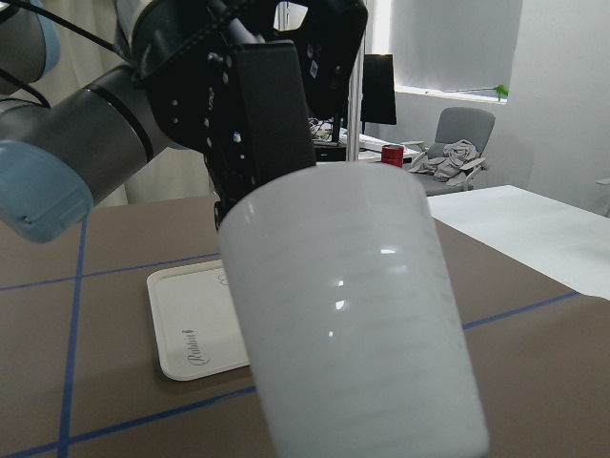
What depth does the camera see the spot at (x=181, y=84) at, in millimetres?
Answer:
273 millimetres
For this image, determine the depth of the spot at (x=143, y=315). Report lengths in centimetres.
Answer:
69.6 centimetres
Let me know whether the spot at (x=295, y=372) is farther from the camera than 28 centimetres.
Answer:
Nope
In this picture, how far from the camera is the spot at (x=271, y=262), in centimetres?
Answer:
15.9 centimetres
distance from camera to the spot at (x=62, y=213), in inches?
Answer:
13.9 inches
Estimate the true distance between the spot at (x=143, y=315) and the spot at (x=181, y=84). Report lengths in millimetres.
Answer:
513 millimetres
